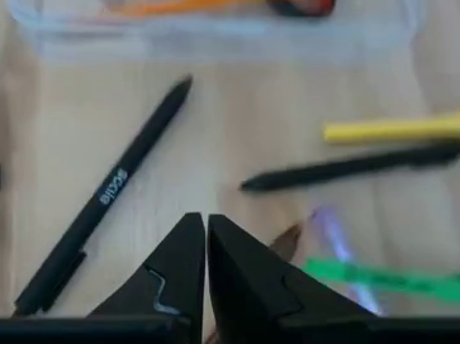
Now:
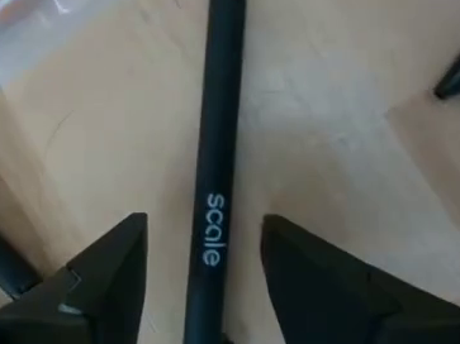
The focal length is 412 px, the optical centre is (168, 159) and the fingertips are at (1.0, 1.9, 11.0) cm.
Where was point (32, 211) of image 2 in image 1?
[14, 125]
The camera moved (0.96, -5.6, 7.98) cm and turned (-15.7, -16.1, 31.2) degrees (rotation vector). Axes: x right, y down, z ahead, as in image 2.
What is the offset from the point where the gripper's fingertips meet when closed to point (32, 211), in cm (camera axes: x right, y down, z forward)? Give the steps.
Same point in image 1: (14, 125)
Lens distortion: small
With the camera's turn undone = (14, 125) rotated by (15.7, 16.1, -31.2) degrees = (103, 71)
Disparity in y = 71 - 211 = -140 px
Pixels from centre = 71 - 159 = -88 px
Depth = (focal length * move down - pixels from centre * move ahead) / disparity = (412 * (-5.6) - (-88) * 7.98) / (-140) = (-2307.2 - (-702.24)) / (-140) = -1604.96 / (-140) = 11.5 cm
Right of the camera = (x - centre x) * depth / focal length = (32 - 168) * 11.5 / 412 = -3.8 cm
Down from the camera = (y - centre y) * depth / focal length = (211 - 159) * 11.5 / 412 = 1.5 cm
Offset = (right, down, depth) - fingertips = (-3.8, 1.5, 11.5) - (1.0, 1.9, 11.0) = (-4.8, -0.4, 0.5) cm
If I closed now, would that point be between the fingertips? maybe
